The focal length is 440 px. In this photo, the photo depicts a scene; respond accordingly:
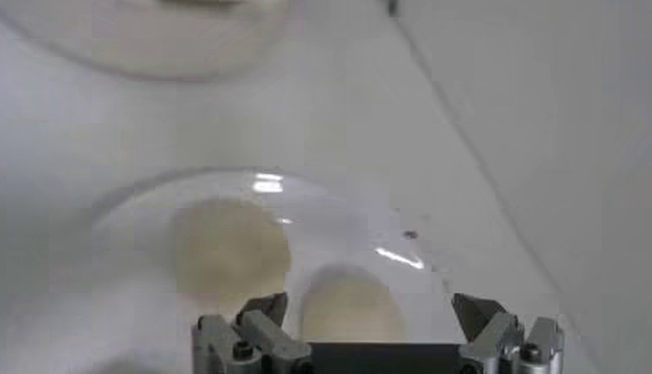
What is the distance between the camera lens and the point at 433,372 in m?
0.143

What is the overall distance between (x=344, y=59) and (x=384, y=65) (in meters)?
0.049

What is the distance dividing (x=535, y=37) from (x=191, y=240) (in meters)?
0.398

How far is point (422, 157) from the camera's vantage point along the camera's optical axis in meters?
0.449

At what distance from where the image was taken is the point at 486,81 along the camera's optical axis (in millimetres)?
520

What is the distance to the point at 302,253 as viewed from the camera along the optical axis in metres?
0.343

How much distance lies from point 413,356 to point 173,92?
1.001 feet

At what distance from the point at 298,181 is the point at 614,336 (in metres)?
0.346

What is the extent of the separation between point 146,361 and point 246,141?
18.6 centimetres

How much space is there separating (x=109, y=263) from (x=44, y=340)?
0.176ft

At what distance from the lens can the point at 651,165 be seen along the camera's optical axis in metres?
0.360

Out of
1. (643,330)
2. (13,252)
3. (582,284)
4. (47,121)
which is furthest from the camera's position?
(582,284)

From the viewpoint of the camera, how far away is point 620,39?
0.374 metres

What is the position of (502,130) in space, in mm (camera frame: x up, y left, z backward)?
(67, -210, -506)

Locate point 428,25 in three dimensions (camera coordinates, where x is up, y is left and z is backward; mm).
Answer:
(207, -132, -556)

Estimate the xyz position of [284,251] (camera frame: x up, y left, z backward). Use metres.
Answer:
(-0.050, 0.031, -0.337)

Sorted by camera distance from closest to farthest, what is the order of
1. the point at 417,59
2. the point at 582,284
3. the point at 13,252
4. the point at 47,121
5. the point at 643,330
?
the point at 13,252 → the point at 47,121 → the point at 643,330 → the point at 582,284 → the point at 417,59

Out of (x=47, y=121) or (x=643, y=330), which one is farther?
(x=643, y=330)

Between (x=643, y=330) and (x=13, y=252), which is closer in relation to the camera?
(x=13, y=252)

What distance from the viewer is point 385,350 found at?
15.6 cm

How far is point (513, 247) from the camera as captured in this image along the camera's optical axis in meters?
0.441

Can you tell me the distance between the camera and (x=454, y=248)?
0.411 meters
